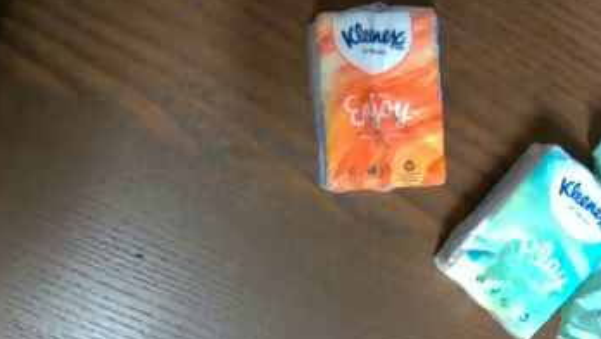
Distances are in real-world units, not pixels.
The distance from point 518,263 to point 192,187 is 15 cm.
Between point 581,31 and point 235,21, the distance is 16 cm.
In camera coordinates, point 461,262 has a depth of 24 cm.
